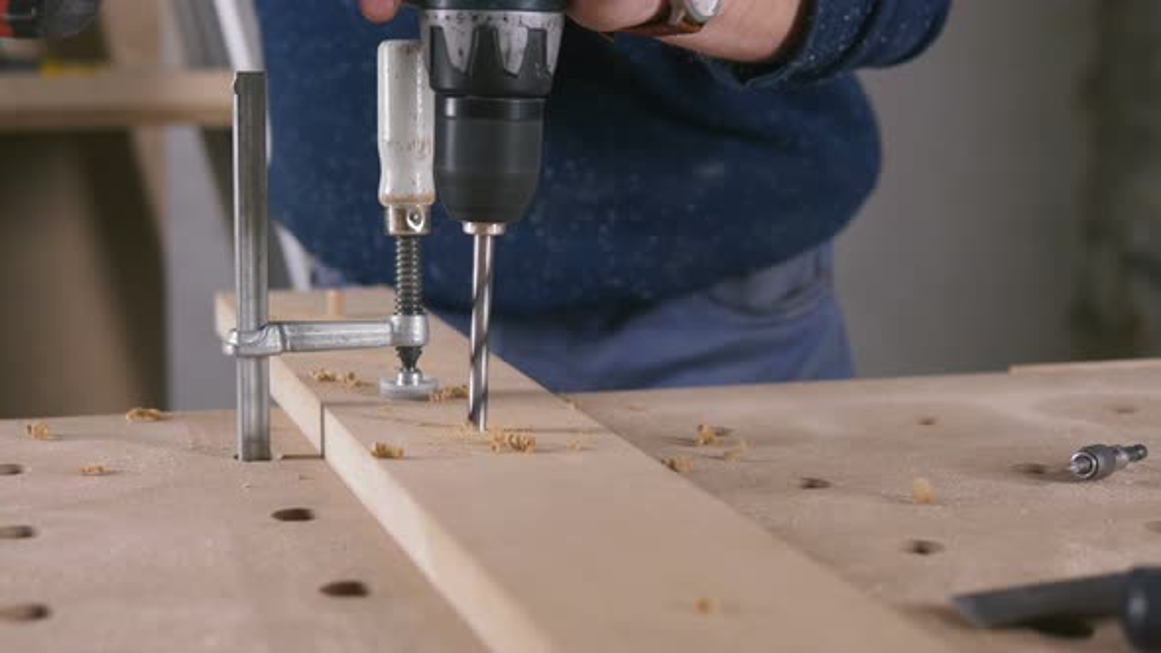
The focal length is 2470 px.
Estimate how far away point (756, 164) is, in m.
1.529
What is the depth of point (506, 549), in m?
0.970
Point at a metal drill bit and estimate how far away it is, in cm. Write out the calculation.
Pixel: (481, 317)
Endpoints: (479, 429), (483, 223)
Size in the image = sqrt((483 - 479)^2 + (429 - 223)^2) = 206 px
Actual size ≈ 9.5 cm
Distance from the camera = focal length * actual size / size in the image = 2470 * 9.5 / 206 = 113.9 cm
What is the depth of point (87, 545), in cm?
103.6
